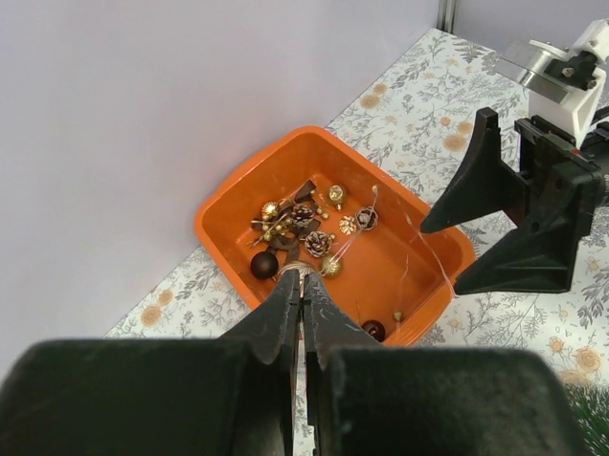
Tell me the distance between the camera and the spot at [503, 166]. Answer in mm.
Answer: 327
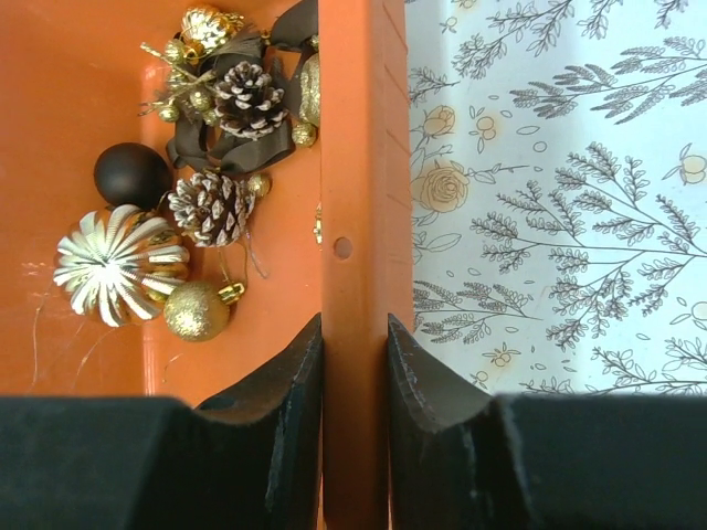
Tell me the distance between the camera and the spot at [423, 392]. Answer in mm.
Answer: 80
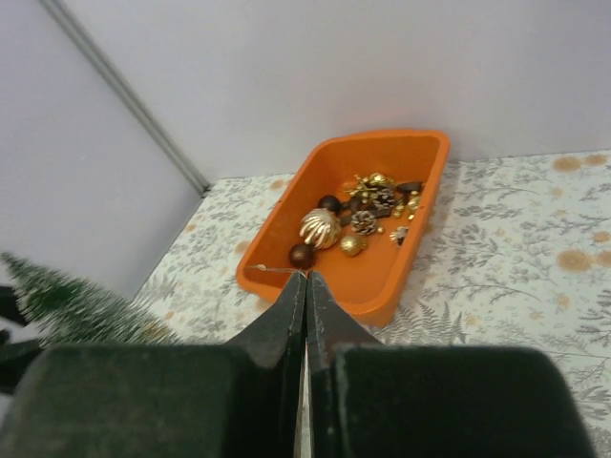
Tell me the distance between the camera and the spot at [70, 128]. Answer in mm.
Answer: 832
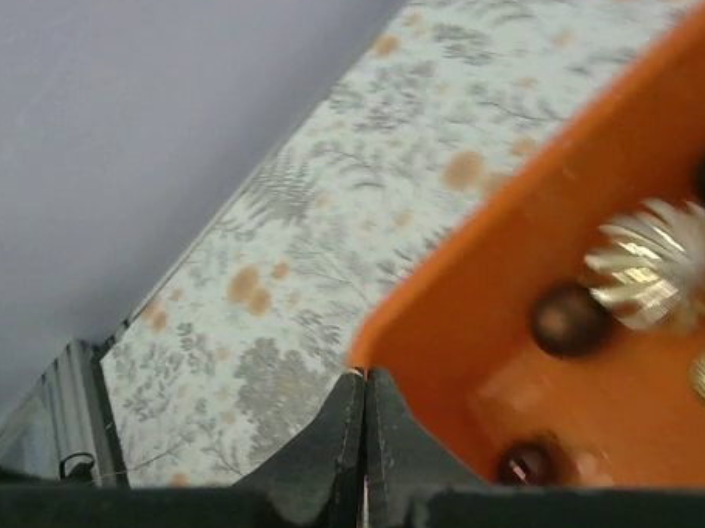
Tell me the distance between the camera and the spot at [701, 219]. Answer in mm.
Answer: 309
